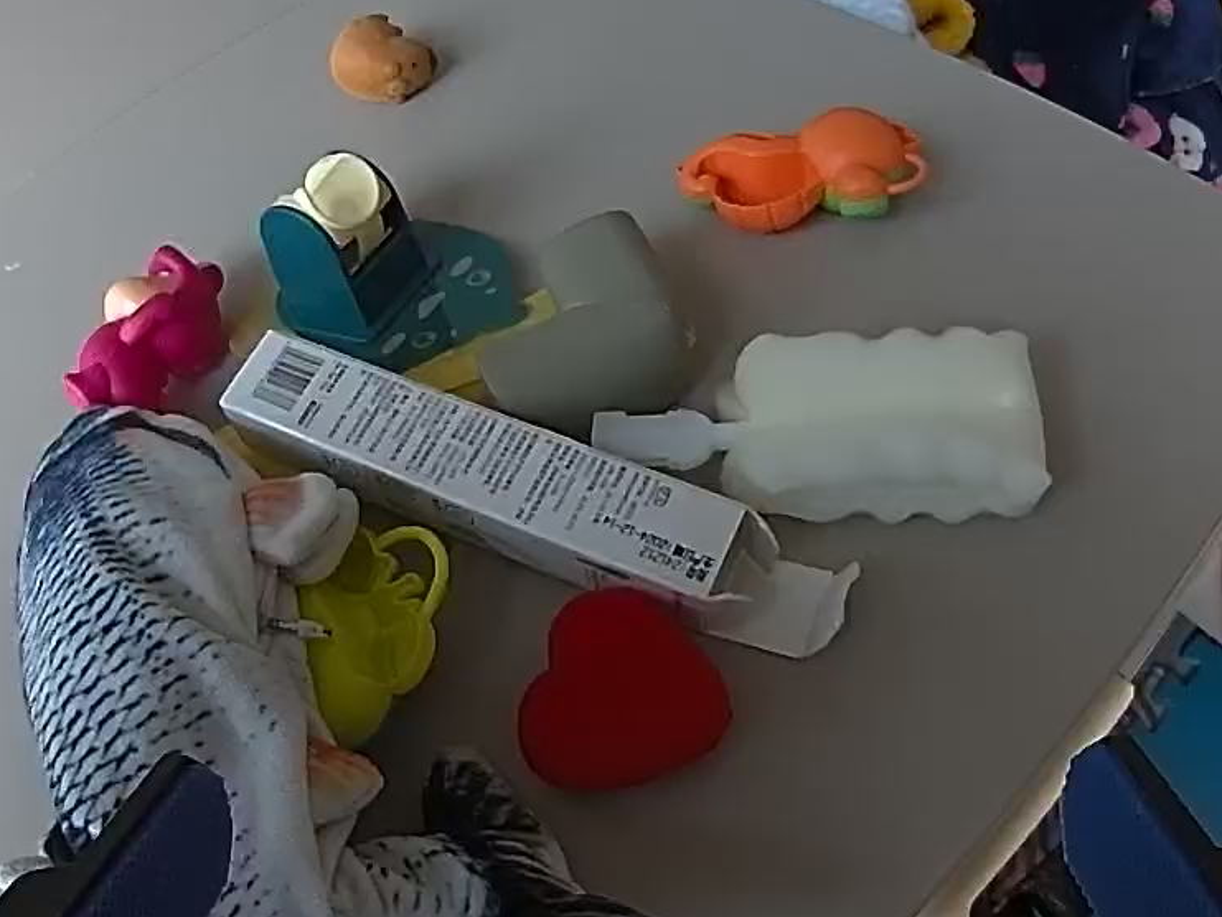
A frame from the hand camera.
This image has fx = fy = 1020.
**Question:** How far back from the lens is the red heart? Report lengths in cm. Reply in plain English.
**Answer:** The red heart sits 22.0 cm from the camera.

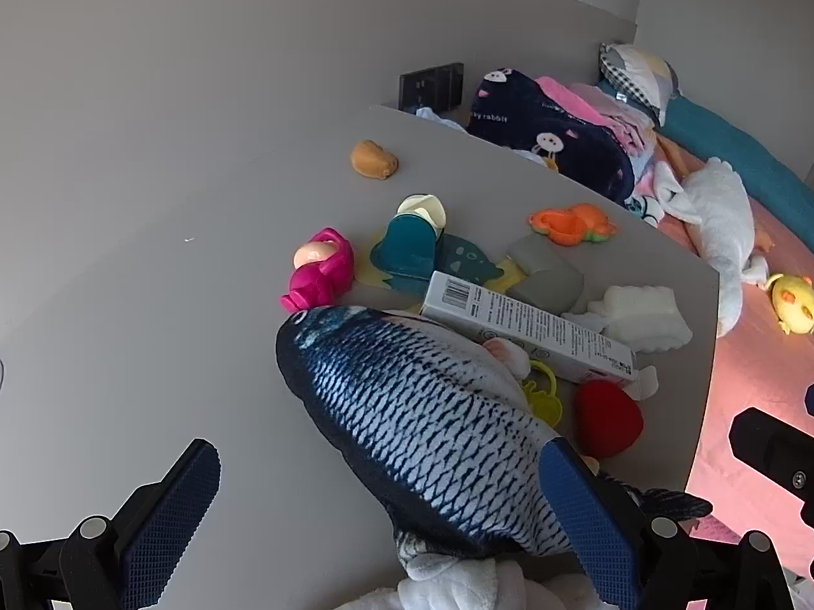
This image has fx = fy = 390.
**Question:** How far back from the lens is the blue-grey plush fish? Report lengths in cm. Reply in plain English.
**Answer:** The blue-grey plush fish sits 15.3 cm from the camera.

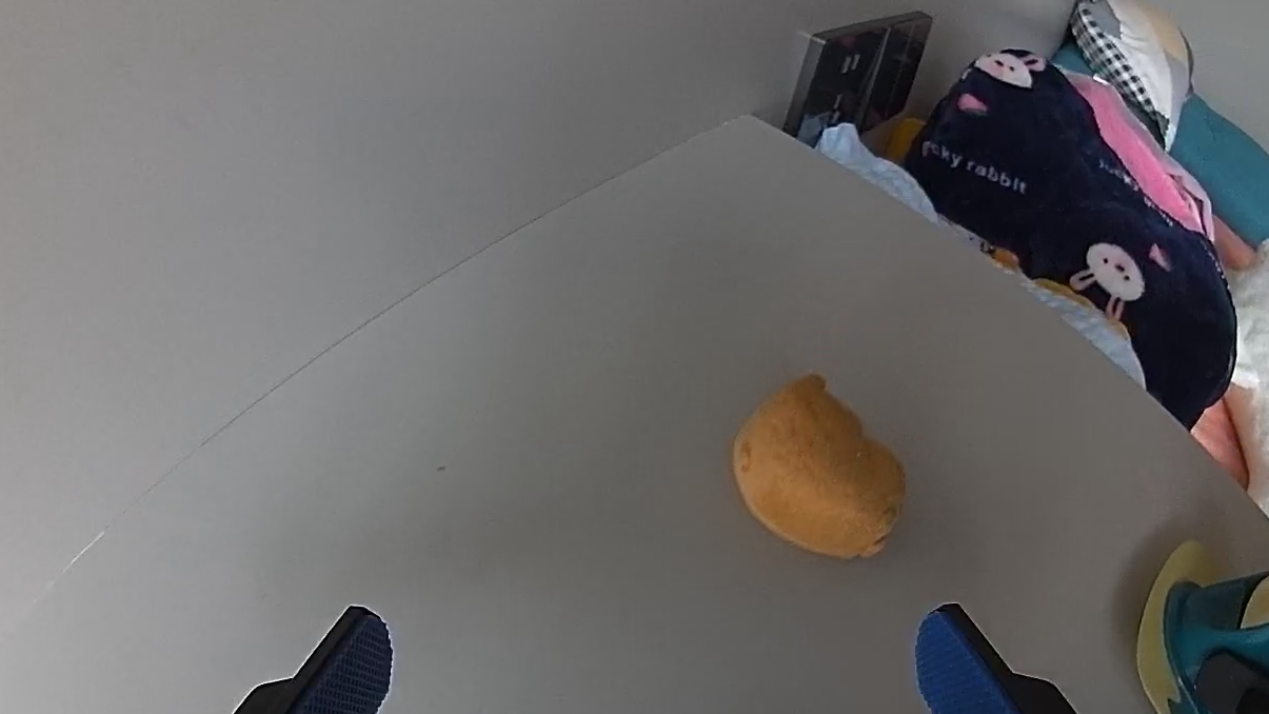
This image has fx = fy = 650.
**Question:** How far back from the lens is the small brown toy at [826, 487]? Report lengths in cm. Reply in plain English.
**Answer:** The small brown toy at [826, 487] sits 14.5 cm from the camera.

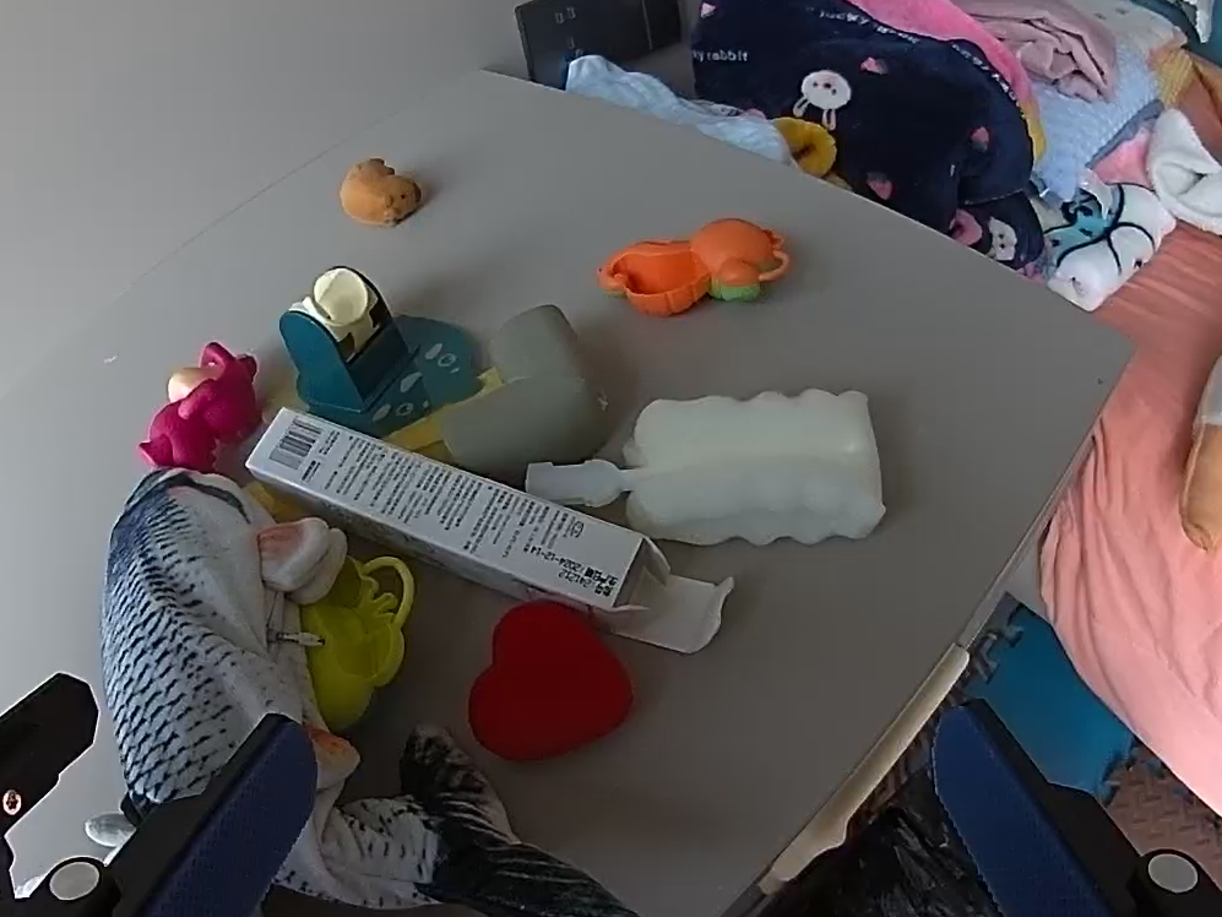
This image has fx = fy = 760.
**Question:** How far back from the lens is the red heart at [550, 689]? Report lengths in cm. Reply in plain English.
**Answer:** The red heart at [550, 689] sits 20.9 cm from the camera.

